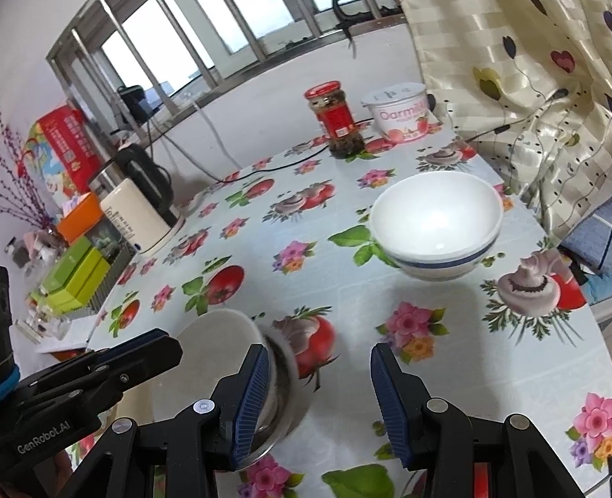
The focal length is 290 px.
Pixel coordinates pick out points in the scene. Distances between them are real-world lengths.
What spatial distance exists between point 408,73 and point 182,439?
0.712m

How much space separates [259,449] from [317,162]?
48.9 centimetres

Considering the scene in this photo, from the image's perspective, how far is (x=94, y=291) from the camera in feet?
1.926

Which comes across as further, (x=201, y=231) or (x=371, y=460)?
(x=201, y=231)

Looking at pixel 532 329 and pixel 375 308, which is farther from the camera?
pixel 375 308

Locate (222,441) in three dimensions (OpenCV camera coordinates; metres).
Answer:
(-0.024, 0.052, 0.063)

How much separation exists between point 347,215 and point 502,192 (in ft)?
0.641

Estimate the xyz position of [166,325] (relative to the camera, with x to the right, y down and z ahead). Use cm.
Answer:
(-20.2, 10.5, 36.7)

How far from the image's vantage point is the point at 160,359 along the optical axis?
13.6cm

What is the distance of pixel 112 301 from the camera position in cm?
53.5

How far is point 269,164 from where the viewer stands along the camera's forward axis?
0.645 metres

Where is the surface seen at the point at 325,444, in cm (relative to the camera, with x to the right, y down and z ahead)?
(1.3, 14.0, 17.1)

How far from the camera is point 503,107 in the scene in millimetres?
393

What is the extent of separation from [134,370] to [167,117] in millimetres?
763

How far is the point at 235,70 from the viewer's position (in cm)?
63.7

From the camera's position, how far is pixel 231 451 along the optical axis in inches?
2.38

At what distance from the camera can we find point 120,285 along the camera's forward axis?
0.570 metres

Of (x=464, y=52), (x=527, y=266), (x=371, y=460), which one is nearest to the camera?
(x=371, y=460)

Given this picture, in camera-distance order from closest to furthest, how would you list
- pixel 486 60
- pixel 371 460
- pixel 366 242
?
pixel 371 460 < pixel 366 242 < pixel 486 60

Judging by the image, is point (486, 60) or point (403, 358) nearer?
point (403, 358)

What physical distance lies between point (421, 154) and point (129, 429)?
455 millimetres

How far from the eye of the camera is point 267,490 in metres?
0.157
